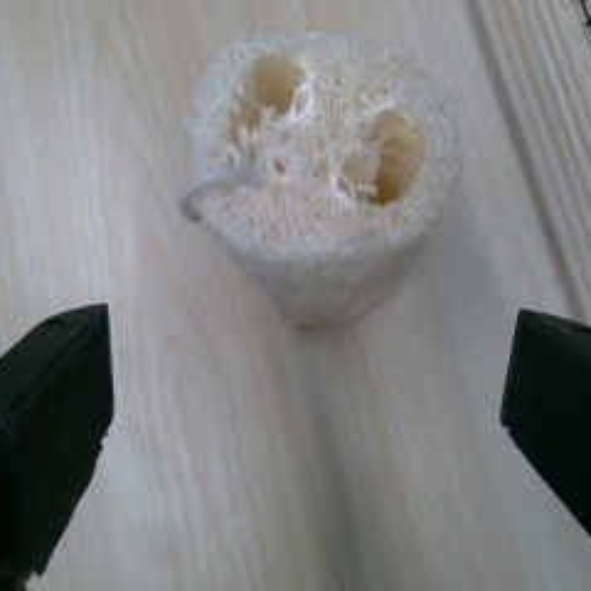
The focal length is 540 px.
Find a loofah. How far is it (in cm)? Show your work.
Position in the image: (321, 173)
Edge pixels: (219, 56), (412, 253)
Apparent size = √((412 − 219)² + (253 − 56)²) = 276 px
True size ≈ 5.9 cm
Depth = focal length × true size ÷ apparent size = 540 × 5.9 ÷ 276 = 11.5 cm
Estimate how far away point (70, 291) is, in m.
0.198
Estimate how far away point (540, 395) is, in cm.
8.9
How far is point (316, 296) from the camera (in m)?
0.135
